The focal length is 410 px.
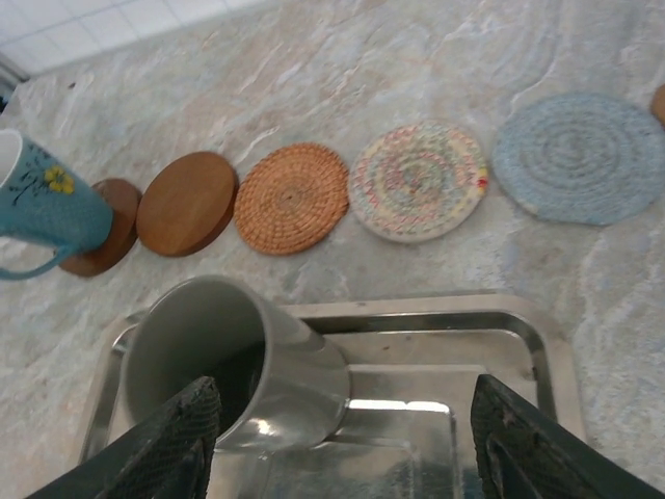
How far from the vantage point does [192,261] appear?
0.36m

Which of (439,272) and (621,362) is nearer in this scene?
(621,362)

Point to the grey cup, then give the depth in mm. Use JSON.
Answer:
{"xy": [223, 355], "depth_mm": 243}

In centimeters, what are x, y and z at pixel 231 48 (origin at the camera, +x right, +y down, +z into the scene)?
(-12.4, -23.8, 47.7)

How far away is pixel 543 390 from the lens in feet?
0.73

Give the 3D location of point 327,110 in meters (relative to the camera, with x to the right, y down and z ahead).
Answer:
(-0.008, -0.130, 0.378)

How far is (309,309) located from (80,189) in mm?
239

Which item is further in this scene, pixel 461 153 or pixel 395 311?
pixel 461 153

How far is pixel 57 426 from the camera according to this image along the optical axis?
33.6 centimetres

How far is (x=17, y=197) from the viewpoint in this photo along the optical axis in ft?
1.01

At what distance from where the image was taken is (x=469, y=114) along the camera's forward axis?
322 mm

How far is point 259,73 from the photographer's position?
43.8 cm

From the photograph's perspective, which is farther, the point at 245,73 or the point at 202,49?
the point at 202,49

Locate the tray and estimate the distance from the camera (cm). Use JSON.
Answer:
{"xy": [468, 321], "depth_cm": 25.5}

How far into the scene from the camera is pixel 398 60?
1.226 feet

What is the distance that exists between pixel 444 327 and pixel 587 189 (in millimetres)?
129

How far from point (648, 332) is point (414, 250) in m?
0.14

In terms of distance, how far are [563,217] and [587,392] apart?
0.347 ft

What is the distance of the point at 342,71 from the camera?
39.4 cm
